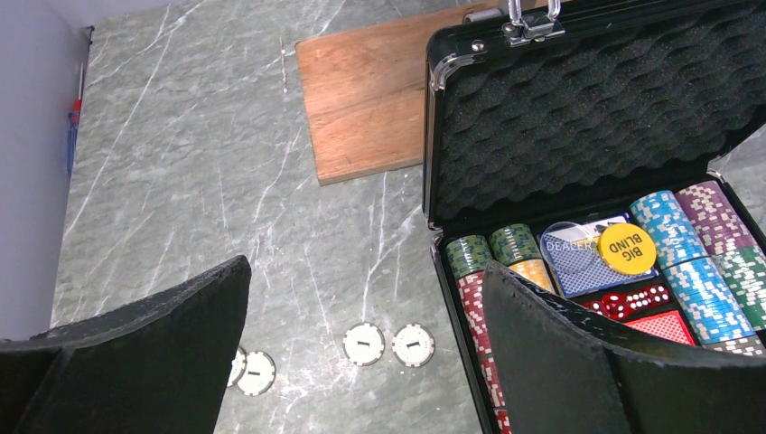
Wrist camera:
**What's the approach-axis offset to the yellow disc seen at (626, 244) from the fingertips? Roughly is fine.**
The approach-axis offset between the TCP and the yellow disc seen at (626, 244) is 0.13 meters.

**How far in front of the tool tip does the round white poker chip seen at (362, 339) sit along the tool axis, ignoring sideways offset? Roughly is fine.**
The round white poker chip seen at (362, 339) lies ahead of the gripper tips, along the gripper axis, by 0.07 meters.

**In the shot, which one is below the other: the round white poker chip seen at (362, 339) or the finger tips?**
In the shot, the round white poker chip seen at (362, 339) is below the finger tips.

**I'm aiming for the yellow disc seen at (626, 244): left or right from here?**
Aligning the TCP with the yellow disc seen at (626, 244) requires a shift to the right.

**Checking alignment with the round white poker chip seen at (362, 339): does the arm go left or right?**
To center on the round white poker chip seen at (362, 339), the arm must translate left.

